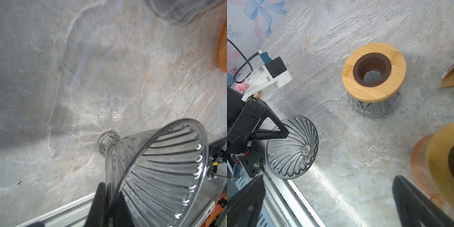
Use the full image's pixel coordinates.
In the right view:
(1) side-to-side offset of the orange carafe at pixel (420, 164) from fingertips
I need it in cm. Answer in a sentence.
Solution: Lining my fingers up with the orange carafe at pixel (420, 164) takes a sideways move of 15.9 cm right.
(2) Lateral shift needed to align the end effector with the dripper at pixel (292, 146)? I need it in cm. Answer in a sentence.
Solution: For the fingers to line up with the dripper at pixel (292, 146), the hand should shift 7.5 cm left.
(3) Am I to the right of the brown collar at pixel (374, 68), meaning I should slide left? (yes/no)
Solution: No.
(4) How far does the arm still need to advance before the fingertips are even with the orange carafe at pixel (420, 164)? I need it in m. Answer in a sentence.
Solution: Along the tool axis, the orange carafe at pixel (420, 164) sits beyond the tool tip by 0.102 m.
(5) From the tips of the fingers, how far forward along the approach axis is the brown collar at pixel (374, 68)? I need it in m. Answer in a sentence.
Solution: The approach-axis offset between the TCP and the brown collar at pixel (374, 68) is 0.175 m.
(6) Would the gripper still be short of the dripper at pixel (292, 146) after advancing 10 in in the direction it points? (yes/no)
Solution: No.
